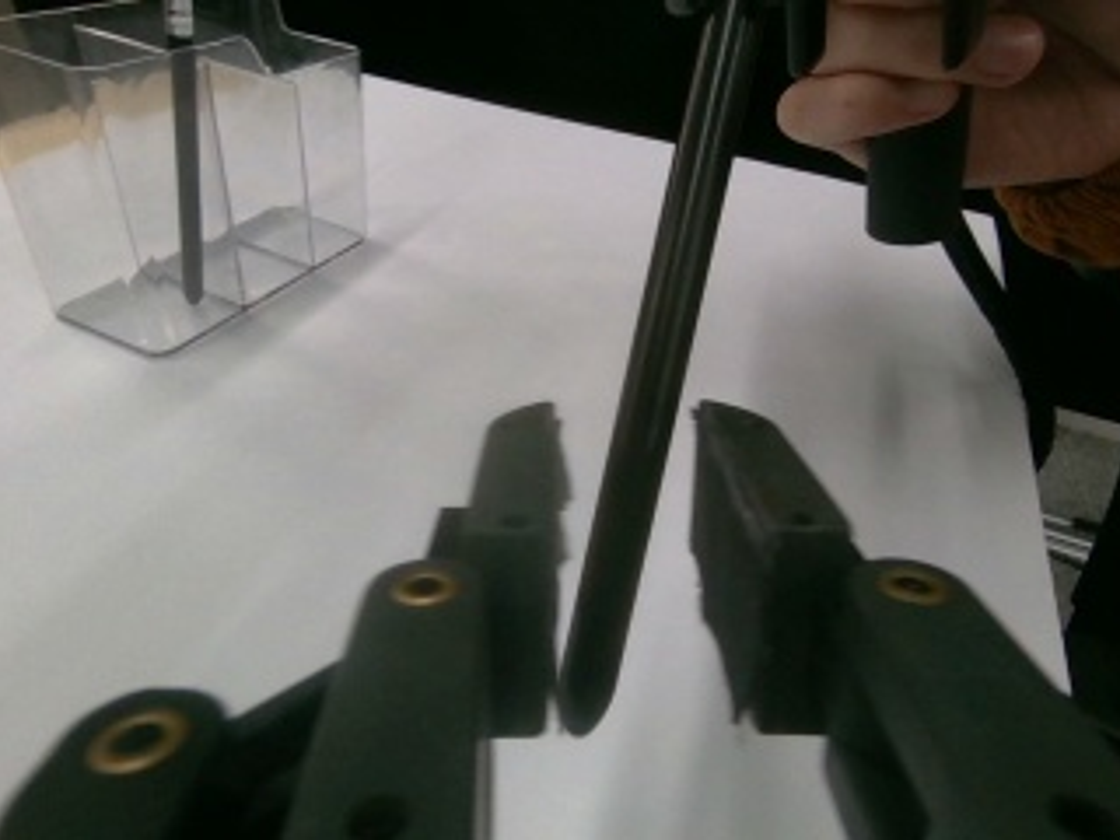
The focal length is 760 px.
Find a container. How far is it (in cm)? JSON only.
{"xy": [162, 159], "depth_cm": 24.2}
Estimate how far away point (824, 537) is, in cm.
7.5
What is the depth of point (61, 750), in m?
0.06
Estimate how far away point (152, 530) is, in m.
0.21
